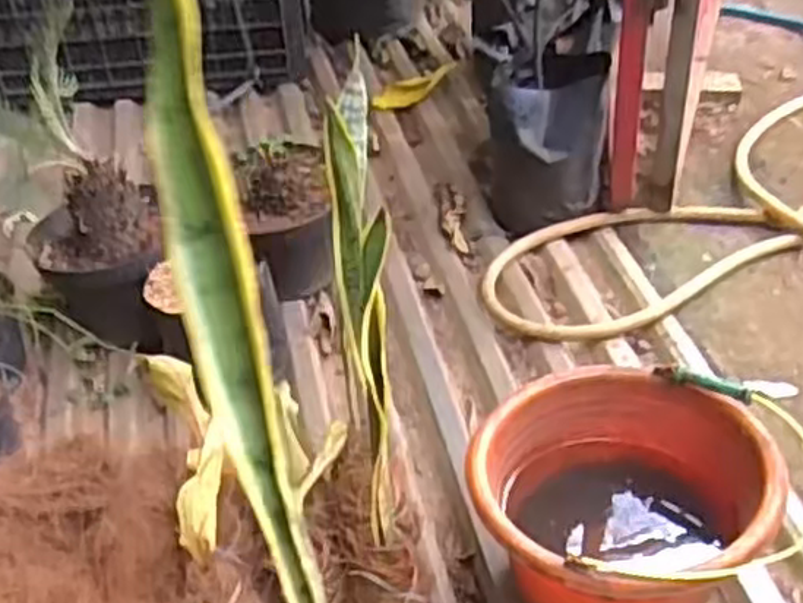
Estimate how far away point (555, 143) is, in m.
1.34
